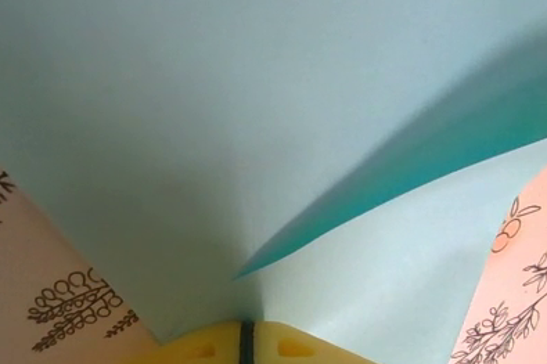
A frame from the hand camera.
Find the gripper displacement, left-right and up-down in the camera view, that aligns it with the sheet at column 204, row 25. (in m)
0.006 left, then 0.056 up
